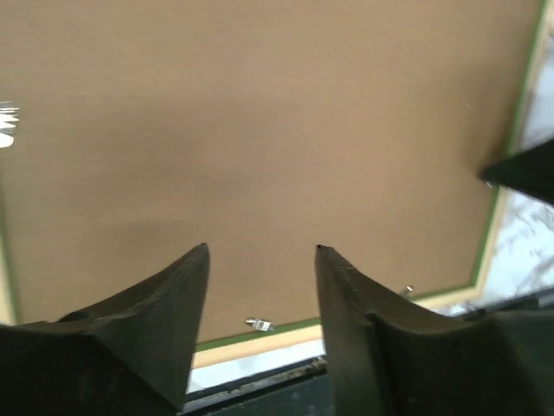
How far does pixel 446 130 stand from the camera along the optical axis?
1.018ft

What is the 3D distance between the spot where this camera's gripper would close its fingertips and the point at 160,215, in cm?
10.8

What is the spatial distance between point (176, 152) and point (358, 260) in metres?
0.19

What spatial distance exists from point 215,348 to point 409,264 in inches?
8.04

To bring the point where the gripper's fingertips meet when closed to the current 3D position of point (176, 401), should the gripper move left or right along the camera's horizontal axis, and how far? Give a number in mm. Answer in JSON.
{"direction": "left", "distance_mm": 25}

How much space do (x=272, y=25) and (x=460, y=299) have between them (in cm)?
36.1

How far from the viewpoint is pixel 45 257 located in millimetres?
205

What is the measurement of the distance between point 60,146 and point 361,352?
19.6cm

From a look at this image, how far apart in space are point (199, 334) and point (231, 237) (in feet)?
0.27

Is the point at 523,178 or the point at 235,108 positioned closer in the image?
the point at 235,108

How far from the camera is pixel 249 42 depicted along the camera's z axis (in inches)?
8.61

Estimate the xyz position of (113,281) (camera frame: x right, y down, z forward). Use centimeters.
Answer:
(-11.1, 4.6, 22.6)

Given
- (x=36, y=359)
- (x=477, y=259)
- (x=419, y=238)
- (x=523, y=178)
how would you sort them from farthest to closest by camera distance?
(x=477, y=259) → (x=419, y=238) → (x=523, y=178) → (x=36, y=359)

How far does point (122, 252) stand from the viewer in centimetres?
22.3

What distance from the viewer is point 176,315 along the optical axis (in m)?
0.10

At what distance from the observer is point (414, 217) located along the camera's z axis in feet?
1.07

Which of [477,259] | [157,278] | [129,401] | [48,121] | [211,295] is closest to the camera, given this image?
[129,401]

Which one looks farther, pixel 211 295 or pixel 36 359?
pixel 211 295

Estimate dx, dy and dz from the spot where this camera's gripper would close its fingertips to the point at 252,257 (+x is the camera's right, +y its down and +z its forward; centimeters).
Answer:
(-1.5, 1.7, 11.6)

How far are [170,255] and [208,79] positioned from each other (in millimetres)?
121

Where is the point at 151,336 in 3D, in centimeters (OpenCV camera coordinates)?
(-3.1, 3.0, 8.0)

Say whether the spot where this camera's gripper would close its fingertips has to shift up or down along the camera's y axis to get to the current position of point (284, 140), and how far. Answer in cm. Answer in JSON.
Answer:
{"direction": "up", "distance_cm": 7.1}

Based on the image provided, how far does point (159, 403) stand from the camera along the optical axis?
0.09 meters

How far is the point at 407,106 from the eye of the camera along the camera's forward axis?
0.28m

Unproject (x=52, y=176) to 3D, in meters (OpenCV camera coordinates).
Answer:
(-0.132, -0.021, 0.195)

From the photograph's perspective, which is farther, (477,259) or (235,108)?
(477,259)

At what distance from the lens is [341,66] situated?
0.819 feet
